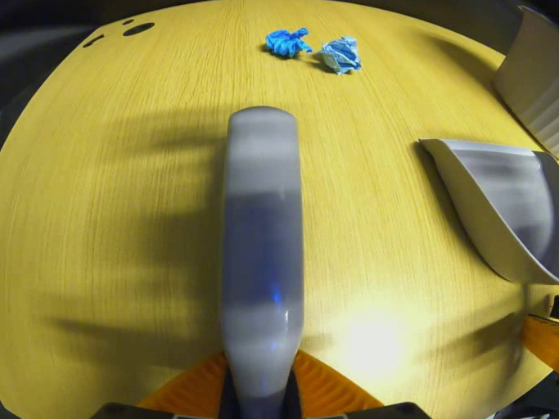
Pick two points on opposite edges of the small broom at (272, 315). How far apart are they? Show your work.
True size ≈ 3.4 cm
Edges: (220, 315), (303, 315)
Size in the image = 303 − 220 = 83 px
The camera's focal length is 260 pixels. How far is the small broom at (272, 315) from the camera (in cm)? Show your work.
Depth = focal length × true size / size in the image = 260 × 3.4 / 83 = 10.7 cm
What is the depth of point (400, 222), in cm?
16.4
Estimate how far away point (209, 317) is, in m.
0.15
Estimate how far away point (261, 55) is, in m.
0.22
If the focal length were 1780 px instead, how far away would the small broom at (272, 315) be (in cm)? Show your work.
Depth = focal length × true size / size in the image = 1780 × 3.4 / 83 = 72.9 cm
